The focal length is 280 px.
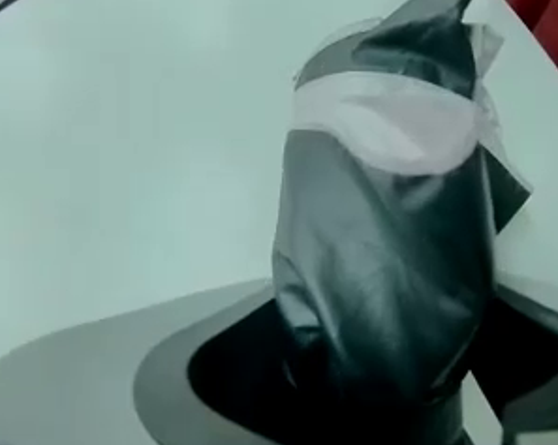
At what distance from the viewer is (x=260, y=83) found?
0.142 metres

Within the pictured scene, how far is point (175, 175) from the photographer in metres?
0.144

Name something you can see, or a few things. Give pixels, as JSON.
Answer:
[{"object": "umbrella", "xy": [389, 205]}]

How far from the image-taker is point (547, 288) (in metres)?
0.092

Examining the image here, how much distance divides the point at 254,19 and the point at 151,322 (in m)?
0.173

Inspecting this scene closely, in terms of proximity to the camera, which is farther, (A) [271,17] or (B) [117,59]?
(B) [117,59]

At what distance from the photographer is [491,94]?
0.110 meters

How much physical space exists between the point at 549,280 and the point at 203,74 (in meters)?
0.207

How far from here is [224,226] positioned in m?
0.134

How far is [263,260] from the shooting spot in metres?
0.126

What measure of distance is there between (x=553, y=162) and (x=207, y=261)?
0.568 ft

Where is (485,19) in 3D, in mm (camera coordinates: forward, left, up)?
(115, -126, 125)

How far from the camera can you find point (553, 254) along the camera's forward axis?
0.306ft

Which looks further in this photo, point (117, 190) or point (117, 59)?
point (117, 59)

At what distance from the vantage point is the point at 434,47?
0.065 metres

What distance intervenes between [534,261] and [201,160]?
16.3 centimetres

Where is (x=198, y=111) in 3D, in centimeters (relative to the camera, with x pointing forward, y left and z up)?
(14.8, 4.5, 5.6)
